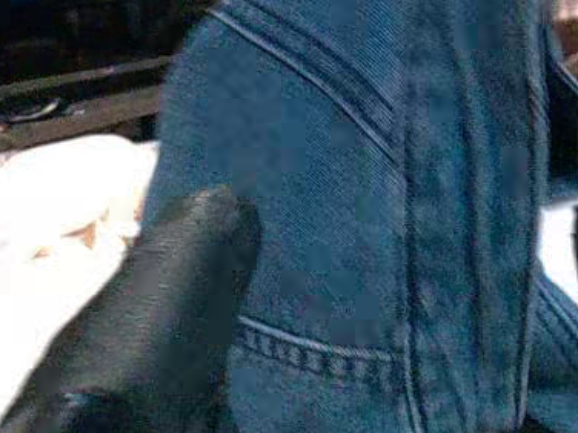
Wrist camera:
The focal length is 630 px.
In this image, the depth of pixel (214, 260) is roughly 8 cm.
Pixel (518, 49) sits 17 cm from the camera.
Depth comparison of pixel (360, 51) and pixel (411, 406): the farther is pixel (411, 406).
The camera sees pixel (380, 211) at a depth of 20 cm.
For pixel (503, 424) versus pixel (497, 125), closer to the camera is pixel (497, 125).
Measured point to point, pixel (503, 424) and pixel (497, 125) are 12 cm apart.
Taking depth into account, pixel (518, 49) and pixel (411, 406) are 13 cm apart.
